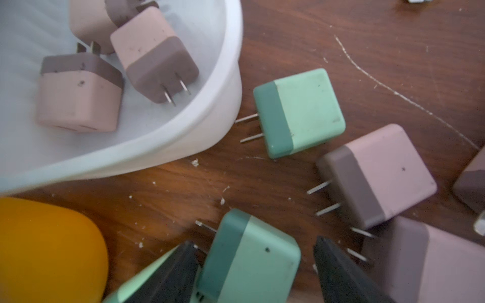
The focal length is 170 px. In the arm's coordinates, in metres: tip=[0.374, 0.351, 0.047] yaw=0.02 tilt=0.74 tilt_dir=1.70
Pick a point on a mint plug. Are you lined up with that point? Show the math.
Mint plug: pixel (259, 268)
Going straight down, the gripper lands at: (250, 249)
Gap right in the image ~ 0.005 m
Gap up in the image ~ -0.008 m
Image right, in the arm's axes = (cos(yaw), sin(yaw)) = (cos(0.02), sin(0.02)) = (1.000, 0.020)
Image up, in the arm's axes = (-sin(yaw), cos(yaw)) = (-0.020, 1.000)
Move = gap right * image right + gap up * image up = 0.005 * (1.000, 0.020) + (-0.008) * (-0.020, 1.000) = (0.005, -0.008) m
Target = tip + move = (0.374, 0.351) + (0.005, -0.008) = (0.379, 0.343) m
Distance to move = sqrt(0.005**2 + (-0.008)**2) = 0.009 m
Lined up (within 0.02 m)? 0.009 < 0.02, so yes
